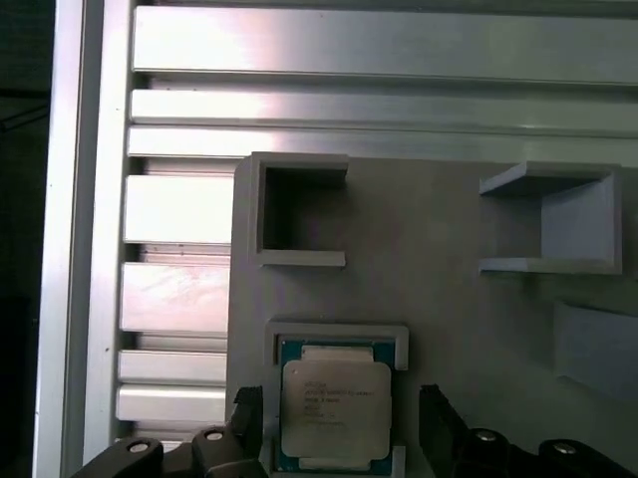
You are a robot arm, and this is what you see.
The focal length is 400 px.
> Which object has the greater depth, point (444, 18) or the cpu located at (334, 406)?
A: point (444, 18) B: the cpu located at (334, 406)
A: point (444, 18)
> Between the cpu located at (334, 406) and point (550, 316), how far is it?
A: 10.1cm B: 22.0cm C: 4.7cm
A: 10.1cm
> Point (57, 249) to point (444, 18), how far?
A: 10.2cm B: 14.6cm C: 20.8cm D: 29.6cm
C: 20.8cm
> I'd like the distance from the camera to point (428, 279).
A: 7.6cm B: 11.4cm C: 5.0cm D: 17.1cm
D: 17.1cm
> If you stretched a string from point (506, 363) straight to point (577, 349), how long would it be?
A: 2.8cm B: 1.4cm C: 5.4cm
A: 2.8cm
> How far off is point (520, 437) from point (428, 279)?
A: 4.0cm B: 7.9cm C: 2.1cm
B: 7.9cm
